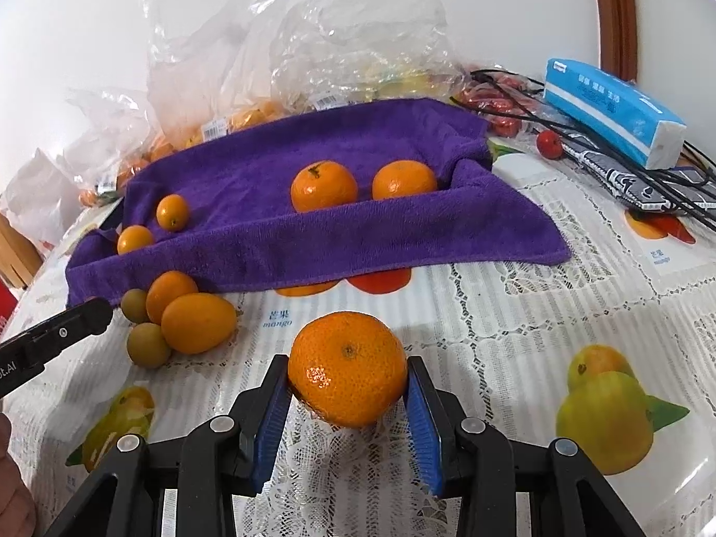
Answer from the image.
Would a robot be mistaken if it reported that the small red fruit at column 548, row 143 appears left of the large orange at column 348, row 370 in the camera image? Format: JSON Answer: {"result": "yes"}
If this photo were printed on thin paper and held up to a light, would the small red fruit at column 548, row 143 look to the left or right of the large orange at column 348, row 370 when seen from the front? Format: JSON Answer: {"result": "right"}
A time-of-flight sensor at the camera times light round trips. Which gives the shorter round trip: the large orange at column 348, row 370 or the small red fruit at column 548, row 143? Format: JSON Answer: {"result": "the large orange"}
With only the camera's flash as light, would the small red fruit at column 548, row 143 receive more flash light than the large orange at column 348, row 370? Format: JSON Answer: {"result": "no"}
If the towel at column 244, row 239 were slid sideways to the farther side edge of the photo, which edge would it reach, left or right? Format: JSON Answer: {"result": "right"}
